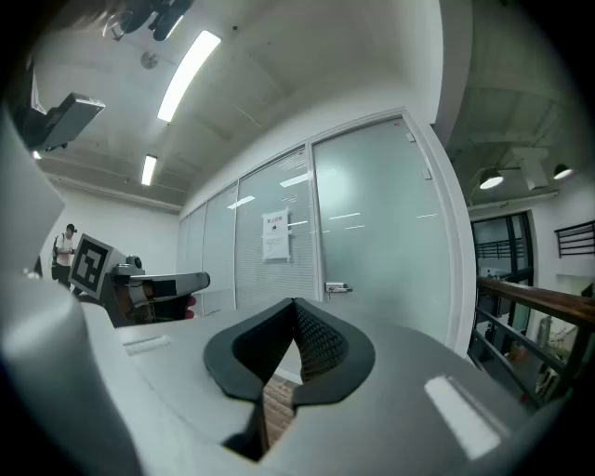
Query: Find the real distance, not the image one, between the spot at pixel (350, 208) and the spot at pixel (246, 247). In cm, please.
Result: Just about 114.3 centimeters.
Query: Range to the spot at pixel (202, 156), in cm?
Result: Its depth is about 269.3 centimeters.
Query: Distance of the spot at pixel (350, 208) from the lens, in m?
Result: The camera is 0.975 meters from the spot at pixel (350, 208).
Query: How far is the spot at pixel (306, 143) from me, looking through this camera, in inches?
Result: 47.8 inches or so.
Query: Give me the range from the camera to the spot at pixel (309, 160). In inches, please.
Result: Around 46.9 inches.
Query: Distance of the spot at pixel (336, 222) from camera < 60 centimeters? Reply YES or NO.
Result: NO
